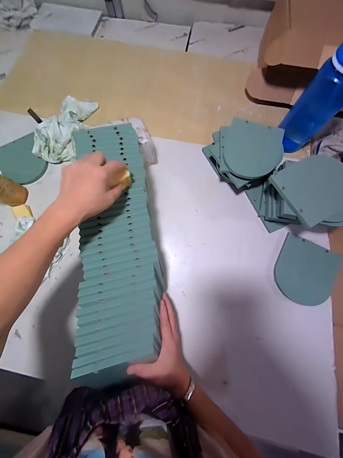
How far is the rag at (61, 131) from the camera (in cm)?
54.5
